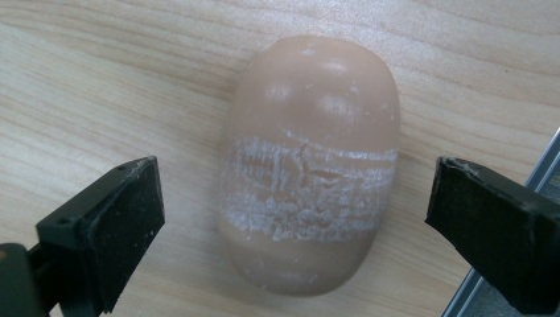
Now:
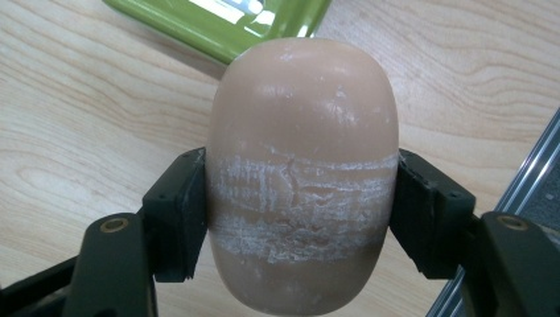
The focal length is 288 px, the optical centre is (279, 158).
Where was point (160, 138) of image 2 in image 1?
[41, 23]
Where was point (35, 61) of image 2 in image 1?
out of view
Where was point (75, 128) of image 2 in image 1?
out of view
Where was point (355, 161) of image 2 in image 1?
moved
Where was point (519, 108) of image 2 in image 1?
out of view
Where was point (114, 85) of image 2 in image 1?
out of view
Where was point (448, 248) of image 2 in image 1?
on the gripper
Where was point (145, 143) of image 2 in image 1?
[21, 34]
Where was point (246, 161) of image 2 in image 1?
moved
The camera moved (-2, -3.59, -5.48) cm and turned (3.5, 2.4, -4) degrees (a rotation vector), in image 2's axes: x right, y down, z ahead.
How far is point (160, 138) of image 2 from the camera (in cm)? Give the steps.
Same point in image 1: (41, 23)
Lens distortion: small
Corrected for the turn = (41, 23) rotated by (-3.5, -2.4, 4) degrees = (37, 23)
Disparity in x = 37 - 160 = -123 px
Pixels from centre = 37 - 279 = -242 px
Depth = (focal length × move right - pixels from centre × move ahead) / disparity = (288 × (-2) - (-242) × (-5.48)) / (-123) = (-576 - 1326.16) / (-123) = -1902.16 / (-123) = 15.5 cm
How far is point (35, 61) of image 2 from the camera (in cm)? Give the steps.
Same point in image 1: out of view, so can't triangulate
Estimated depth ≈ 14.3 cm
